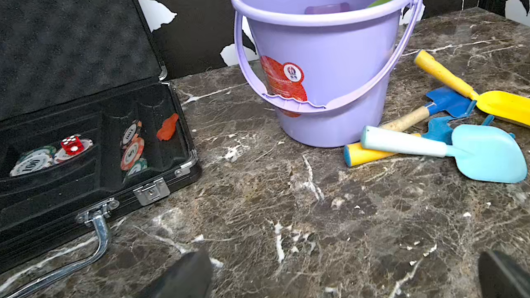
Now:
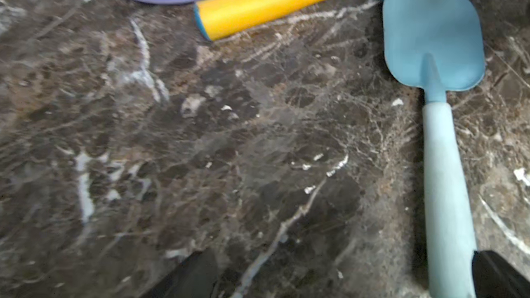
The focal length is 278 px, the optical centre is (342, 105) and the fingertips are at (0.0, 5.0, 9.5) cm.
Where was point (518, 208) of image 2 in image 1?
out of view
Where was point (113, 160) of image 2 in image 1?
[294, 229]
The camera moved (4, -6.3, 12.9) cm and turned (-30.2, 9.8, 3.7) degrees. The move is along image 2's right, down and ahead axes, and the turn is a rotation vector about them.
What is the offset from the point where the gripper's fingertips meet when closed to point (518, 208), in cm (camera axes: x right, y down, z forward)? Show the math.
Match in image 1: out of view, so can't triangulate
Depth ≈ 17.1 cm
Right of the camera ≈ 10.8 cm
Down from the camera ≈ 6.0 cm
Offset = (right, down, depth) - fingertips = (10.8, 6.0, 17.1) - (0.0, 5.0, 9.5) = (10.8, 1.0, 7.6) cm
Between the fingers? no
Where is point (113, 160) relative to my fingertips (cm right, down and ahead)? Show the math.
Match in image 1: (294, 229)
Lens distortion: small
Corrected for the turn = (294, 229) rotated by (30.2, -9.8, -3.7) degrees = (252, 81)
Disparity in x = 252 - 113 = 139 px
Pixels from centre = 252 - 342 = -90 px
Depth = (focal length * move right - pixels from centre * move ahead) / disparity = (278 * 4 - (-90) * 12.9) / 139 = (1112 - (-1161)) / 139 = 2273 / 139 = 16.4 cm
Right of the camera ≈ -13.6 cm
Down from the camera ≈ 3.0 cm
Offset = (right, down, depth) - fingertips = (-13.6, 3.0, 16.4) - (0.0, 5.0, 9.5) = (-13.6, -2.0, 6.9) cm
Between the fingers? no
